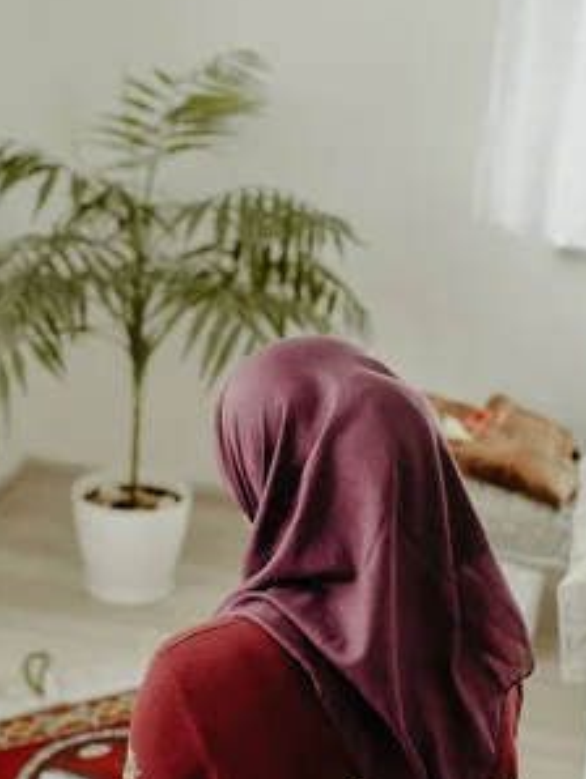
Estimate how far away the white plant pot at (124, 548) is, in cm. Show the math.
Opposite edges: (118, 477), (118, 606)
Physical span ≈ 27.3 cm
Span in the image = 606 - 477 = 129 px
Focal length ≈ 1530 px
Distance from the camera = focal length × physical span / span in the image = 1530 × 27.3 / 129 = 323.8 cm
